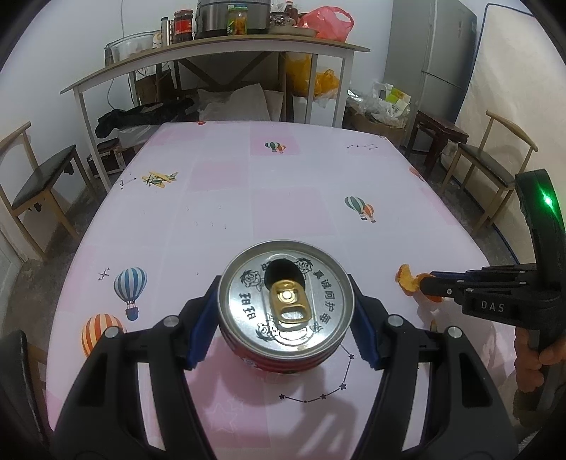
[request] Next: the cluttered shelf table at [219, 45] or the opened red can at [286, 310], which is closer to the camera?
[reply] the opened red can
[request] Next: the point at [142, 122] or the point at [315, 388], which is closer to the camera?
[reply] the point at [315, 388]
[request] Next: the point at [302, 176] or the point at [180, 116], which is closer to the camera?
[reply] the point at [302, 176]
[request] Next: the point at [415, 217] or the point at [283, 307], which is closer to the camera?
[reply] the point at [283, 307]
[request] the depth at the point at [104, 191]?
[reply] 100.6 cm
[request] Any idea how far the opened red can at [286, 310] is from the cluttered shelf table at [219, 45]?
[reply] 74.6 cm
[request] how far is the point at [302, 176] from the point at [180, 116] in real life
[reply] 87.7 cm
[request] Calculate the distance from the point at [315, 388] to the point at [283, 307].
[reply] 10.3 cm
